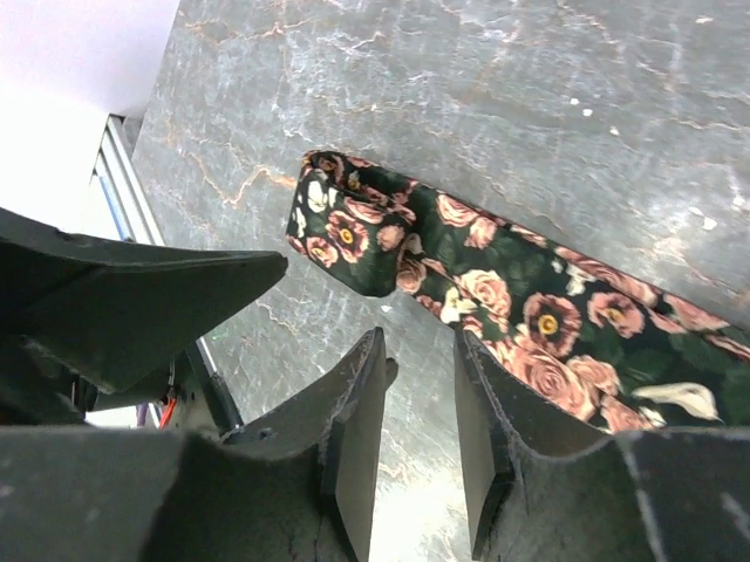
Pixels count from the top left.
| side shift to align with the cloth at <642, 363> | right 0.071 m |
